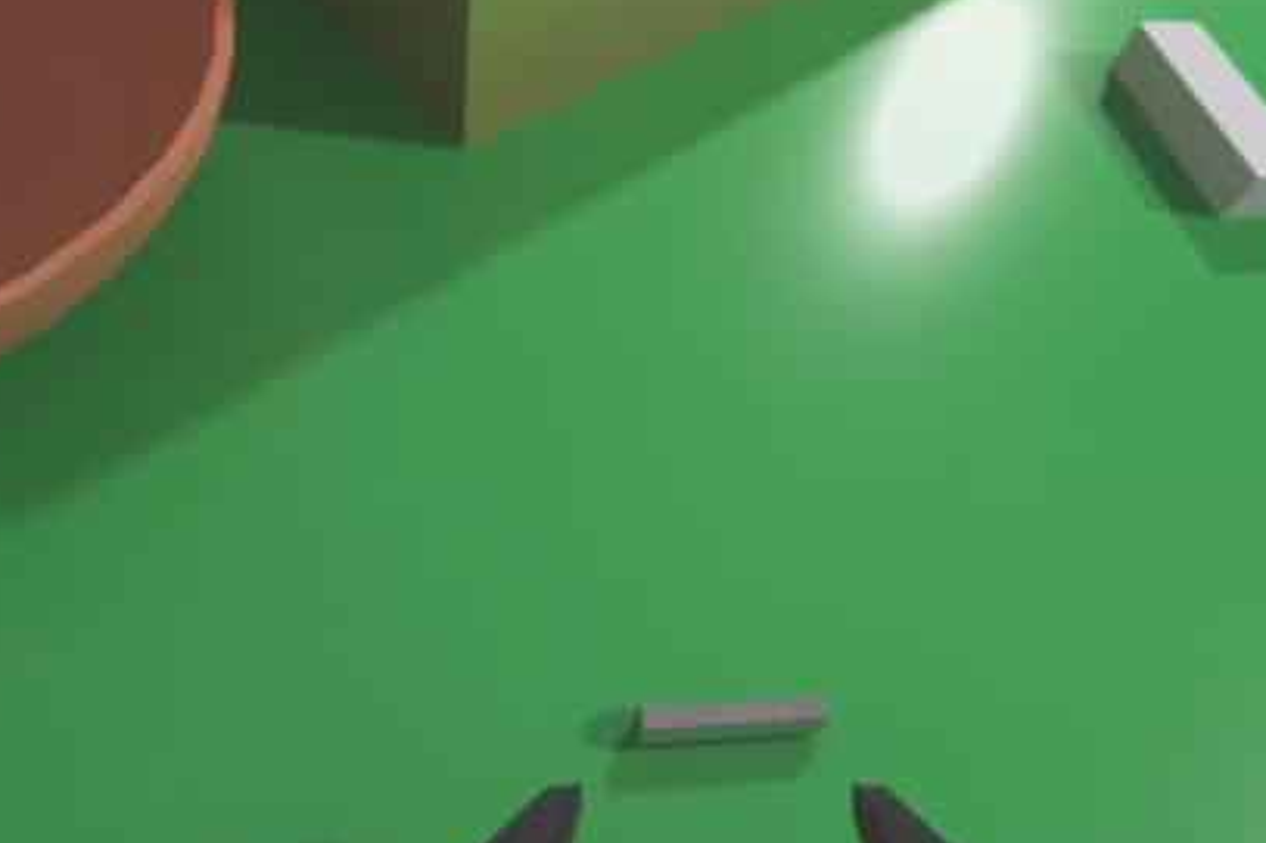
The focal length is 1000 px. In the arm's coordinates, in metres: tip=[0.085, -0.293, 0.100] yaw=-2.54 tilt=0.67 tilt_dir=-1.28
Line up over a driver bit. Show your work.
Driver bit: pixel (729, 717)
Spot straight below the gripper: (681, 833)
Offset right in the image ≈ 0.007 m
Offset up in the image ≈ 0.018 m
Image right, in the arm's axes = (cos(yaw), sin(yaw)) = (cos(-2.54), sin(-2.54)) = (-0.824, -0.566)
Image up, in the arm's axes = (-sin(yaw), cos(yaw)) = (0.566, -0.824)
Move = offset right × image right + offset up × image up = 0.007 × (-0.824, -0.566) + 0.018 × (0.566, -0.824) = (0.004, -0.019) m
Target = tip + move = (0.085, -0.293) + (0.004, -0.019) = (0.089, -0.312) m
Length of the move = √(0.004² + (-0.019)²) = 0.019 m
Lined up already (within 0.02 m)? 0.019 < 0.02, so yes
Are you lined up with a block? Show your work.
Block: pixel (1214, 119)
Spot straight below the gripper: (681, 833)
Offset right in the image ≈ 0.160 m
Offset up in the image ≈ 0.207 m
Image right, in the arm's axes = (cos(yaw), sin(yaw)) = (cos(-2.54), sin(-2.54)) = (-0.824, -0.566)
Image up, in the arm's axes = (-sin(yaw), cos(yaw)) = (0.566, -0.824)
Move = offset right × image right + offset up × image up = 0.160 × (-0.824, -0.566) + 0.207 × (0.566, -0.824) = (-0.015, -0.261) m
Target = tip + move = (0.085, -0.293) + (-0.015, -0.261) = (0.070, -0.554) m
Length of the move = √((-0.015)² + (-0.261)²) = 0.261 m
Lined up (within 0.02 m)? 0.261 ≥ 0.02, so no
